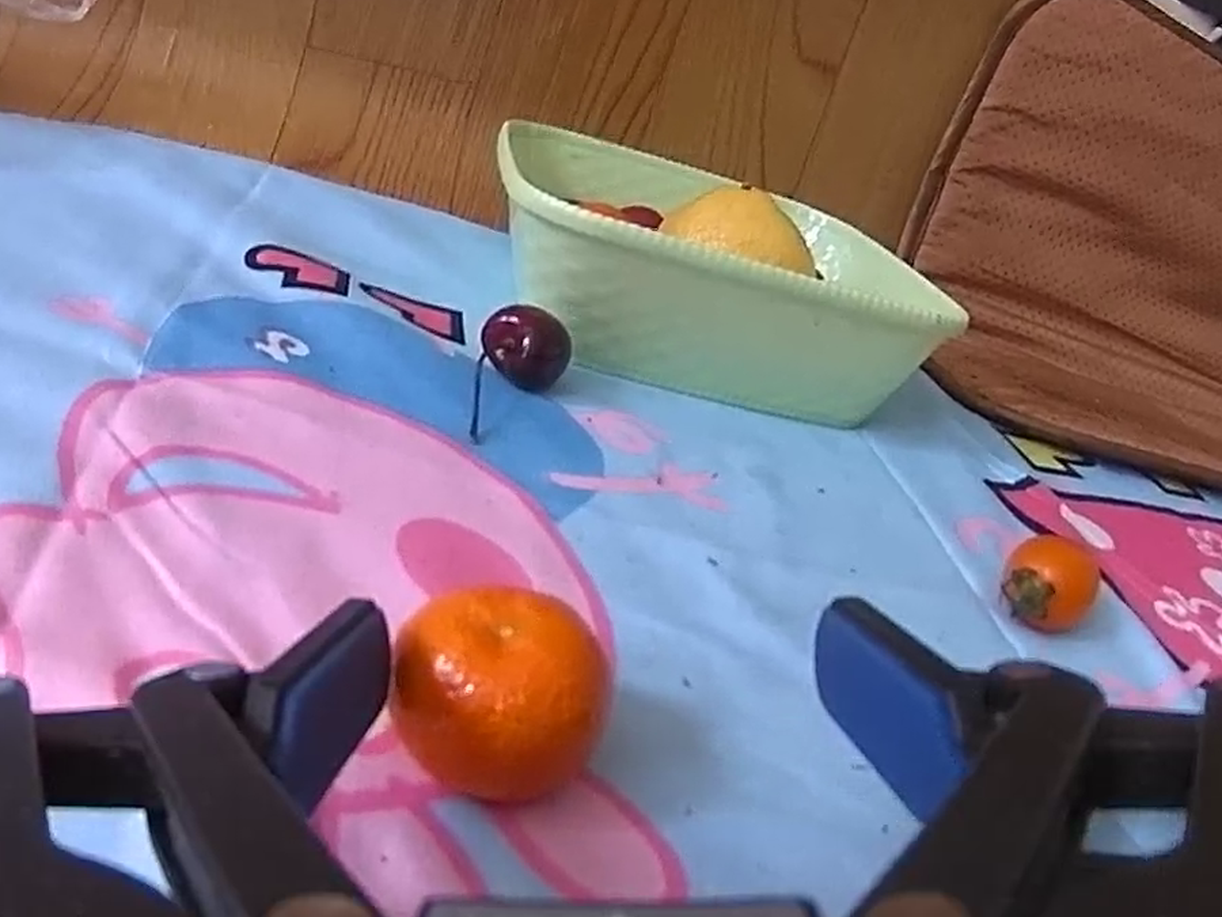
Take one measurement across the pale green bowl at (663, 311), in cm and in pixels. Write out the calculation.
True size ≈ 14.9 cm
Edge pixels: (509, 229), (930, 352)
Size in the image = √((930 - 509)² + (352 - 229)²) = 439 px
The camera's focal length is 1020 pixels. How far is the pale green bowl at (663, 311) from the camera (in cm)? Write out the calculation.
Distance = focal length · true size / size in the image = 1020 · 14.9 / 439 = 34.6 cm
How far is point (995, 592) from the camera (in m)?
0.280
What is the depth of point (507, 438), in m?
0.273
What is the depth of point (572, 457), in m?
0.276
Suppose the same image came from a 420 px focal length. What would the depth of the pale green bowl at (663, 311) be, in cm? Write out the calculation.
Distance = focal length · true size / size in the image = 420 · 14.9 / 439 = 14.3 cm
